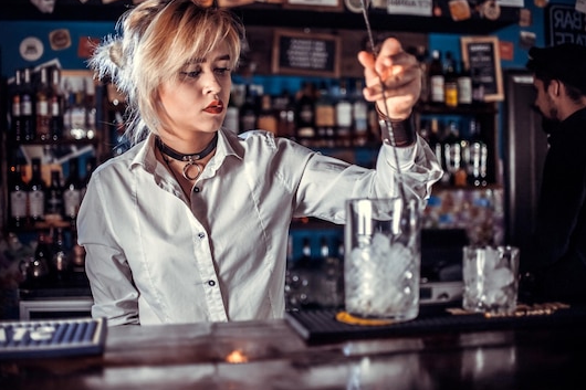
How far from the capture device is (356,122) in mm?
4108

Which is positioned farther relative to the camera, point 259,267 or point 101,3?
point 101,3

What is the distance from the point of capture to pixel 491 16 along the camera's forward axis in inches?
163

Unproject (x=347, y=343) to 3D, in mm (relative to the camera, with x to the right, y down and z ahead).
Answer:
(84, 227, 964)

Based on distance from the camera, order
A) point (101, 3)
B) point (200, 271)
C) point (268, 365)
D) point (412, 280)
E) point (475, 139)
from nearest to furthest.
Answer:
1. point (268, 365)
2. point (412, 280)
3. point (200, 271)
4. point (101, 3)
5. point (475, 139)

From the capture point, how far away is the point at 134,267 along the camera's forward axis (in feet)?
5.10

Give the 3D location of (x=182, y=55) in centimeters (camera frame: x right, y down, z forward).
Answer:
(-26, -33, 150)

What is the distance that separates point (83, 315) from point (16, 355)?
271 cm

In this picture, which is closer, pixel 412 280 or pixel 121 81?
pixel 412 280

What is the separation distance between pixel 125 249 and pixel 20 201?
2.56 meters

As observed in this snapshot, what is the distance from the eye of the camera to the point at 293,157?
5.56 ft

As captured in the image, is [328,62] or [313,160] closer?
[313,160]

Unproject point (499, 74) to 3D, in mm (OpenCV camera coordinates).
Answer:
(1465, -857, 4467)

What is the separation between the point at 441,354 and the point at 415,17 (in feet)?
11.4

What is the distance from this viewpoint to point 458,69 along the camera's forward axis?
4.53 meters

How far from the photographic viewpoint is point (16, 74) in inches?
156

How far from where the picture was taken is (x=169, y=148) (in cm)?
164

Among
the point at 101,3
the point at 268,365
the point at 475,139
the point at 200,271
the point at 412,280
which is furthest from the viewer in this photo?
the point at 475,139

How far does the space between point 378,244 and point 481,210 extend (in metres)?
3.84

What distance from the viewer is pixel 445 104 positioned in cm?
428

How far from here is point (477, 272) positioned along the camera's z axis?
3.68 feet

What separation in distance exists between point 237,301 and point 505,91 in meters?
3.68

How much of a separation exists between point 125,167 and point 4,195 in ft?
8.37
